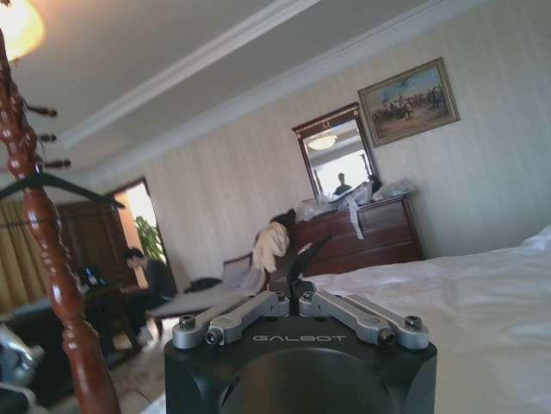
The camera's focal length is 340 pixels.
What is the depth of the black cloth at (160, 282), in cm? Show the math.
Real size: about 44.2 cm
Endpoints: (155, 260), (163, 296)
Size in the image = sqrt((163 - 155)^2 + (296 - 260)^2) = 37 px
Depth = focal length * real size / size in the image = 340 * 44.2 / 37 = 406.2 cm
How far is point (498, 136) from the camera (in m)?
3.020
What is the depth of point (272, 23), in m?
2.761
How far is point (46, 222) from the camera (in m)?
0.951
